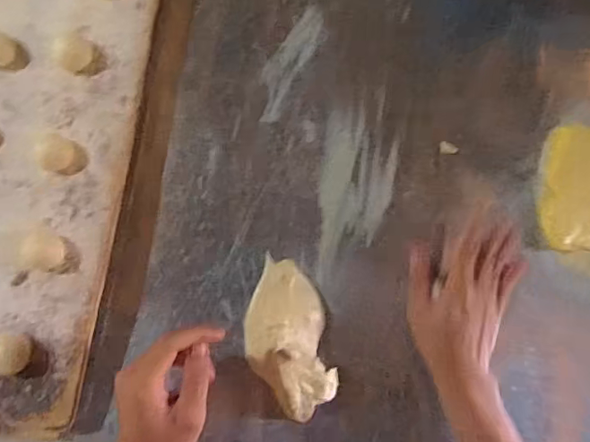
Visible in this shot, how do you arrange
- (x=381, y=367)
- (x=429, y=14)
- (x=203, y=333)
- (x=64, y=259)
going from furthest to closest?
1. (x=429, y=14)
2. (x=381, y=367)
3. (x=64, y=259)
4. (x=203, y=333)

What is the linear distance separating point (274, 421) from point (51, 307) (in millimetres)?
240

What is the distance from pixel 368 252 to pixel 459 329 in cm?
11.7

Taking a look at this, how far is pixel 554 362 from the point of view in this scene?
53.4 cm

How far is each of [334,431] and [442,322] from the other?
0.496 ft

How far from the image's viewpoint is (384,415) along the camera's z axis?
0.509 m

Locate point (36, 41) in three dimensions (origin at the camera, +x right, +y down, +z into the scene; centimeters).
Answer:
(-24.5, -16.8, 47.1)

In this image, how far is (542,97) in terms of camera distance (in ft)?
1.867

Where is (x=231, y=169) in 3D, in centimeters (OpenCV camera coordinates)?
(-6.7, -5.3, 52.4)

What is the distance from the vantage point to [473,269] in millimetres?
503

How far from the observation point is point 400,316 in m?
0.530

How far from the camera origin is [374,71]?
1.825 feet

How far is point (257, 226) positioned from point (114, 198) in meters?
0.145

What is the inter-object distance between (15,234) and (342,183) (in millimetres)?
320

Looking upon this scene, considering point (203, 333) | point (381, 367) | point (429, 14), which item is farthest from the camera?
point (429, 14)

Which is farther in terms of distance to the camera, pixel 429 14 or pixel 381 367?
pixel 429 14

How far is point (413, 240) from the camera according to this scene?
0.536 metres

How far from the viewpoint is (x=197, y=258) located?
511 millimetres

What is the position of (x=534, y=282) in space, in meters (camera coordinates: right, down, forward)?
(0.250, 0.066, 0.542)

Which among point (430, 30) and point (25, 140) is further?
point (430, 30)

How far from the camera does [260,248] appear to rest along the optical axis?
522 millimetres

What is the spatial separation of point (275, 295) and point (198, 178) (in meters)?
0.143

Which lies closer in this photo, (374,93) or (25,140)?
(25,140)
